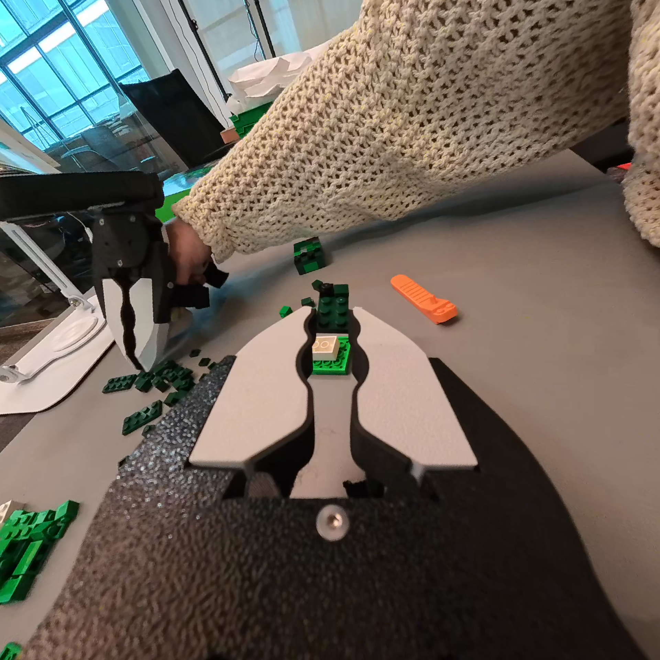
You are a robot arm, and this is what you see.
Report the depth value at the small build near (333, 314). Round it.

5 inches.

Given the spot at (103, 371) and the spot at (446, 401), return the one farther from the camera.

The spot at (103, 371).

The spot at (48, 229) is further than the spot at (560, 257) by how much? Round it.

83 inches.

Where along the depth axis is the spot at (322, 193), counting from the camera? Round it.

11 inches.

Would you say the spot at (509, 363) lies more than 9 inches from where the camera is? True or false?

False.

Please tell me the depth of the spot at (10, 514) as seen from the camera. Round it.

8 inches.

